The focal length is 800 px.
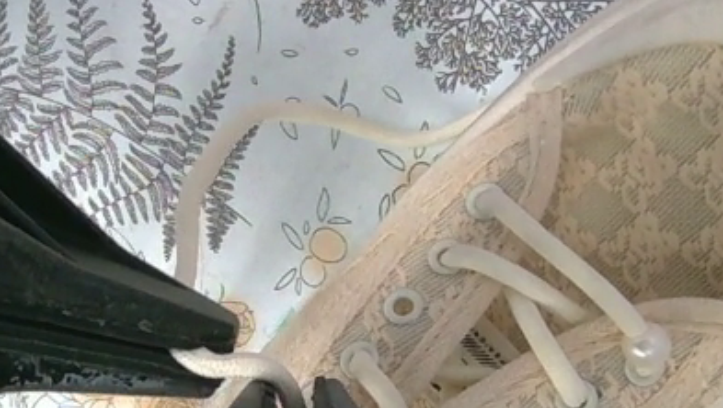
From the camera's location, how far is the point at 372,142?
0.25 meters

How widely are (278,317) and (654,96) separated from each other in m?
0.13

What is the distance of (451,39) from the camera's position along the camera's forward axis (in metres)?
0.25

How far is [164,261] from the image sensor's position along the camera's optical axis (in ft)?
0.90

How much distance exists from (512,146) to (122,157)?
15.4cm

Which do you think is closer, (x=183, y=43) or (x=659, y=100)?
(x=659, y=100)

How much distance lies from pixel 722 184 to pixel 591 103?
3.3 centimetres

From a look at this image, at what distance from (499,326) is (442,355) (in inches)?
0.64

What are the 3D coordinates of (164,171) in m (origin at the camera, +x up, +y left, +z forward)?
(0.011, 0.069, 0.278)

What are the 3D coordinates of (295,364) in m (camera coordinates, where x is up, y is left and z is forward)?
(-0.038, 0.016, 0.183)

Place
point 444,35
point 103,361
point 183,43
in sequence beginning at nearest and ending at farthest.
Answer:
1. point 103,361
2. point 444,35
3. point 183,43

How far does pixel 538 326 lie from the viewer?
17.2 centimetres

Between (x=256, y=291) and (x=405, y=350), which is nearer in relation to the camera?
(x=405, y=350)

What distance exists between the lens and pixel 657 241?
192 millimetres

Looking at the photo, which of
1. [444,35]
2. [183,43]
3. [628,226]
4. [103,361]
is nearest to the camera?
[103,361]

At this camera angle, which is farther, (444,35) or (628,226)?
(444,35)

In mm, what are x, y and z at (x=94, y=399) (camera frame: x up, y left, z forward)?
(-72, 98, 280)

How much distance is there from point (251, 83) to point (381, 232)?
0.315 ft

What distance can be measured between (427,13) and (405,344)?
11.7 centimetres

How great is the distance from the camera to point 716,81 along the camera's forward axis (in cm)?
17.7

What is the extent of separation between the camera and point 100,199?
0.936ft

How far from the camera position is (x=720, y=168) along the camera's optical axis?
0.18 meters

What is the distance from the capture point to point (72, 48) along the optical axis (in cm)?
29.4
